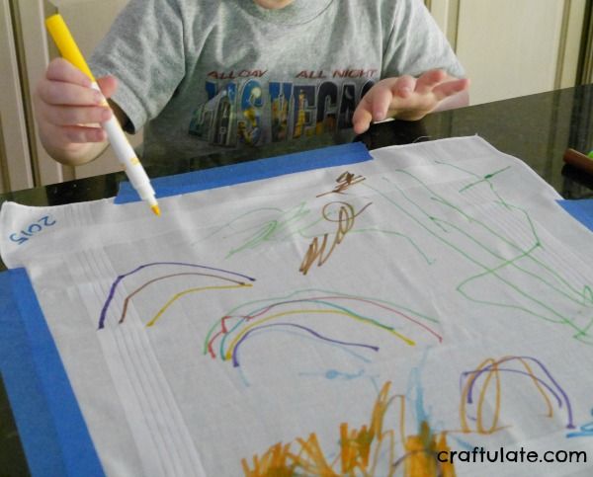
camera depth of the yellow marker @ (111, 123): 81.9 cm
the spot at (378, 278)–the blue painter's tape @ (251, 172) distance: 16.5 cm
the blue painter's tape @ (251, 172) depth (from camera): 91.4 cm
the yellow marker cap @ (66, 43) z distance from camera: 81.0 cm
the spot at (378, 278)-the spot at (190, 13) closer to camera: the spot at (378, 278)
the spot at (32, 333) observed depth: 74.4 cm
